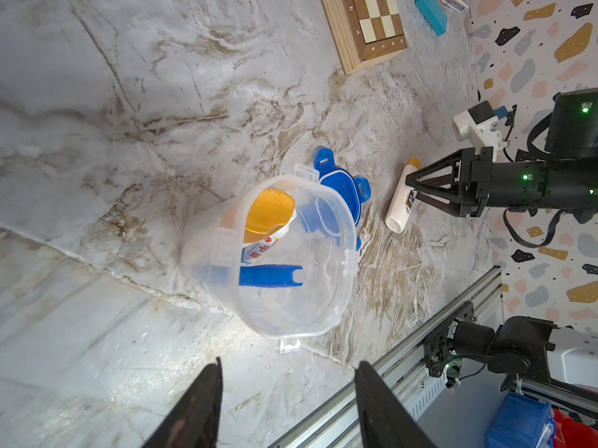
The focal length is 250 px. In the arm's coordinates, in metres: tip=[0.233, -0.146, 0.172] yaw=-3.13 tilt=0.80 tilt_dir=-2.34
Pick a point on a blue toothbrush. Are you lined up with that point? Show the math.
Blue toothbrush: pixel (270, 276)
Spot straight below the gripper: (185, 303)
Error right in the image ≈ 0.029 m
Error up in the image ≈ 0.028 m
Image right, in the arm's axes = (cos(yaw), sin(yaw)) = (cos(-3.13), sin(-3.13)) = (-1.000, -0.012)
Image up, in the arm's axes = (-sin(yaw), cos(yaw)) = (0.012, -1.000)
Move = error right * image right + error up * image up = 0.029 * (-1.000, -0.012) + 0.028 * (0.012, -1.000) = (-0.029, -0.028) m
Target = tip + move = (0.233, -0.146) + (-0.029, -0.028) = (0.204, -0.174) m
Distance to move = sqrt((-0.029)^2 + (-0.028)^2) = 0.040 m
Lined up (within 0.02 m)? 0.040 >= 0.02, so no
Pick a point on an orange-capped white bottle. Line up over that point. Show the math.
Orange-capped white bottle: pixel (401, 205)
Spot straight below the gripper: (185, 303)
Error right in the image ≈ 0.303 m
Error up in the image ≈ 0.108 m
Image right, in the arm's axes = (cos(yaw), sin(yaw)) = (cos(-3.13), sin(-3.13)) = (-1.000, -0.012)
Image up, in the arm's axes = (-sin(yaw), cos(yaw)) = (0.012, -1.000)
Move = error right * image right + error up * image up = 0.303 * (-1.000, -0.012) + 0.108 * (0.012, -1.000) = (-0.302, -0.112) m
Target = tip + move = (0.233, -0.146) + (-0.302, -0.112) = (-0.069, -0.258) m
Distance to move = sqrt((-0.302)^2 + (-0.112)^2) = 0.322 m
Lined up before moving (within 0.02 m)? 0.322 >= 0.02, so no
